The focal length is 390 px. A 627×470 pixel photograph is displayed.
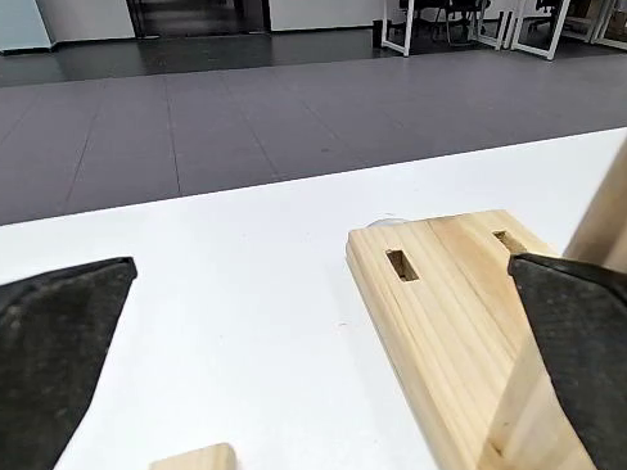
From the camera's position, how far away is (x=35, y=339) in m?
0.069

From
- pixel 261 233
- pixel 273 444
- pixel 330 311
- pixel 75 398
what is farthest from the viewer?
pixel 261 233

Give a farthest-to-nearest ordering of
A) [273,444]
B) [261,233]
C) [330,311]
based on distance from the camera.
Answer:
[261,233] → [330,311] → [273,444]

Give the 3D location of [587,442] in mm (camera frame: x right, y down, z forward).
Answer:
(50, 38, 65)

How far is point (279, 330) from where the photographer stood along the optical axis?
0.892 ft

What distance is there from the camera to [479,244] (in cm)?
30.2

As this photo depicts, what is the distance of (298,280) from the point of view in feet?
1.037

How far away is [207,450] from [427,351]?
130 mm

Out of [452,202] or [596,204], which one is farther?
[452,202]

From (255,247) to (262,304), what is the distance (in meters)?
0.078

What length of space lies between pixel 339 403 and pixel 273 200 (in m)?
0.255

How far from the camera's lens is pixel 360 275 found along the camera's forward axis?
0.297 m

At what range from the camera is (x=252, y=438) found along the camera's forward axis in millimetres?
206

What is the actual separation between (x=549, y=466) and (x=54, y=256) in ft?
1.268

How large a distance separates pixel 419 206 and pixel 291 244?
5.83 inches

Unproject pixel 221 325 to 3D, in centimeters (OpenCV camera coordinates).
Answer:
(-6.5, 6.5, 28.2)

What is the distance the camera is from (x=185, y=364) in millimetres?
255

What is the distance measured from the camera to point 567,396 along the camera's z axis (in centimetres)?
7.0

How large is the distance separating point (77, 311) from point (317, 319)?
0.687ft

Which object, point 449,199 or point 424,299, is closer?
point 424,299

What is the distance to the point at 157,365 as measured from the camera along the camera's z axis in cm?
25.6

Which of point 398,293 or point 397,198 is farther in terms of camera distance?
point 397,198

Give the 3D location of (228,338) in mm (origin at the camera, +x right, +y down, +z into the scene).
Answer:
(-58, 71, 270)
